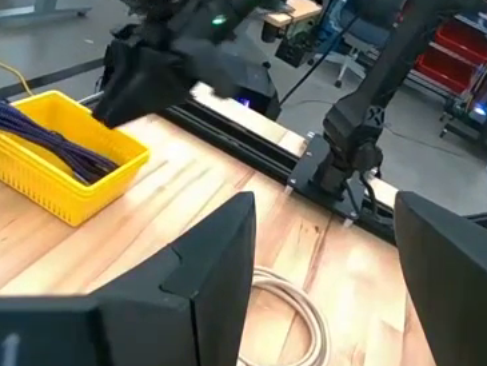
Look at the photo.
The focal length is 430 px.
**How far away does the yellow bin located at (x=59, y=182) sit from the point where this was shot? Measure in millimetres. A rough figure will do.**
437 millimeters

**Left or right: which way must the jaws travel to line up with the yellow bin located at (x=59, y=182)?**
left

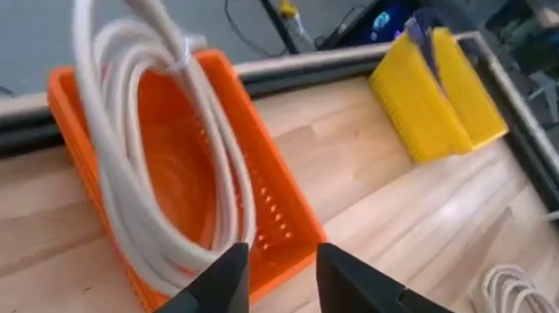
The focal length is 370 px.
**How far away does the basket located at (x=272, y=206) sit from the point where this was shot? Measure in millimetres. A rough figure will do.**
255 millimeters

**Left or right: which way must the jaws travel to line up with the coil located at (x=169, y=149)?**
left

